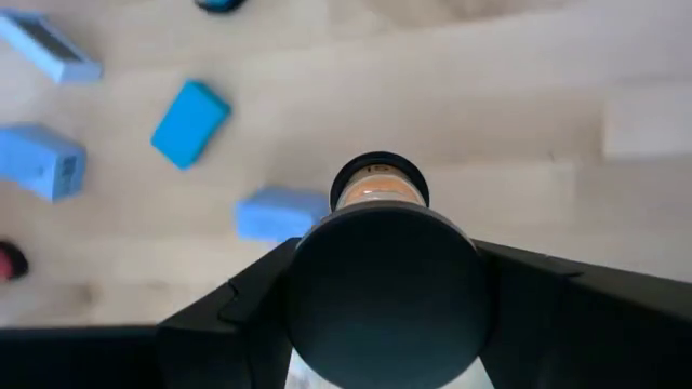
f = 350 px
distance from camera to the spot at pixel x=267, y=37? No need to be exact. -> around 244 mm
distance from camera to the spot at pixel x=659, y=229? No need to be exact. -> around 234 mm
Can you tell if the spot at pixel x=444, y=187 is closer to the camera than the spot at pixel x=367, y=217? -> no
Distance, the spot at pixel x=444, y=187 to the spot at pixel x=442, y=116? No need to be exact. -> around 51 mm
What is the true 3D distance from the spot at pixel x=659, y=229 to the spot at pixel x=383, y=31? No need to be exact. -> around 228 mm
